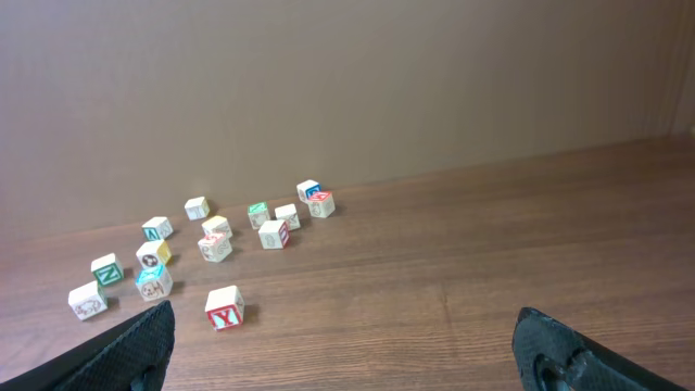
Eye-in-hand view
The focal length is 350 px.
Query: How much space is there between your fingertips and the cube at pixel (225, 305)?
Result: About 30.3cm.
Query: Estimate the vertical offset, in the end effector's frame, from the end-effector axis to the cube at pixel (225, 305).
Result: Down by 18.2cm.
